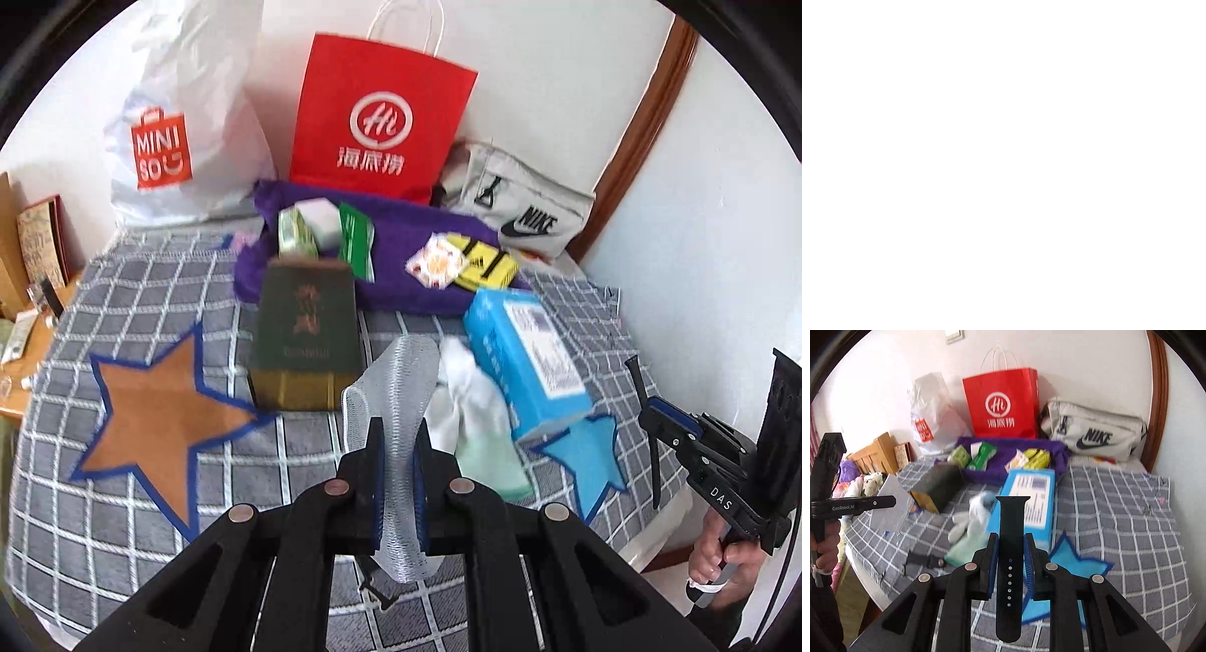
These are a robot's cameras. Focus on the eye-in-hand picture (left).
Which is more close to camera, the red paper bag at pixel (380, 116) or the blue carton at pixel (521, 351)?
The blue carton
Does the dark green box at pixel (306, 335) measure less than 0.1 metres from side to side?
Yes
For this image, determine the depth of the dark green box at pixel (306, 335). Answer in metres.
0.208 metres
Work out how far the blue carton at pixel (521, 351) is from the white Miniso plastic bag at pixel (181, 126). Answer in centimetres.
42.6 centimetres
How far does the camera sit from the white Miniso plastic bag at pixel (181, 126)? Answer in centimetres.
20.0 centimetres
